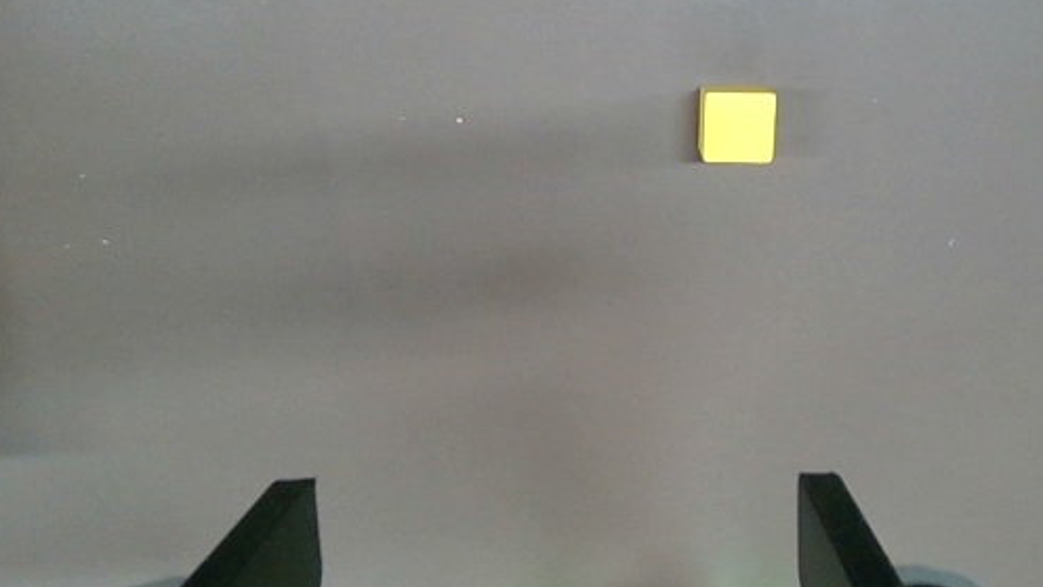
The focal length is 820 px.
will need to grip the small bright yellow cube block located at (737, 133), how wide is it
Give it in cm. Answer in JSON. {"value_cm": 5.2}
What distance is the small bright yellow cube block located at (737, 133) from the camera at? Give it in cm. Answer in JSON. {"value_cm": 56.9}
